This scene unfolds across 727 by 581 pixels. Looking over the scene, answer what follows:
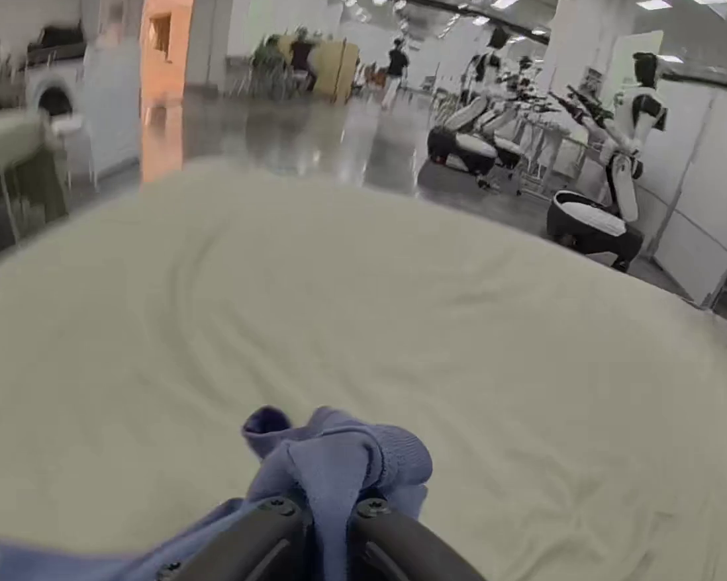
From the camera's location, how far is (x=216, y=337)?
1.310 ft

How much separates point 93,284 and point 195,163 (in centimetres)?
61.0

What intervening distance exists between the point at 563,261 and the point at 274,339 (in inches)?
29.97

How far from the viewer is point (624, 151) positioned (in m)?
2.026

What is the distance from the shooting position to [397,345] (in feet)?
1.491

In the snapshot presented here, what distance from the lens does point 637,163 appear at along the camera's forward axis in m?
2.122

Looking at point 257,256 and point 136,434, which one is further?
point 257,256

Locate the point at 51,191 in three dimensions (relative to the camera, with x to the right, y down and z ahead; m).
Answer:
(-1.333, -0.466, 1.226)

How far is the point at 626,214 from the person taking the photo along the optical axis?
2280 mm

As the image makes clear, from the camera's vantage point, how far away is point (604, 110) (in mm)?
1869

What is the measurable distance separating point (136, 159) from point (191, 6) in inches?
214.61

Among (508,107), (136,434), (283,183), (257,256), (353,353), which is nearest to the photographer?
(136,434)

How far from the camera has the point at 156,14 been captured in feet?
17.639

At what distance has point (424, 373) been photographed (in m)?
0.422

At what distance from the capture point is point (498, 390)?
42.3cm

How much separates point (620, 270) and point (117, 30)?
8479 millimetres

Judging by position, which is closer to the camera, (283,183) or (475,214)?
(283,183)

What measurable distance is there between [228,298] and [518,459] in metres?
0.394

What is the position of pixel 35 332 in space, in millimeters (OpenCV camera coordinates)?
(-391, 42, 333)

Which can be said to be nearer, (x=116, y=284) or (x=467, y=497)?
(x=467, y=497)

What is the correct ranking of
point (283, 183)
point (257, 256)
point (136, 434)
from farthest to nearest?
1. point (283, 183)
2. point (257, 256)
3. point (136, 434)

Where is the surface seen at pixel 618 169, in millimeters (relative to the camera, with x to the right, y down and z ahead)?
(1770, -869, 2169)

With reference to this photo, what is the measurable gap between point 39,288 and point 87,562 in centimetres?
39.9
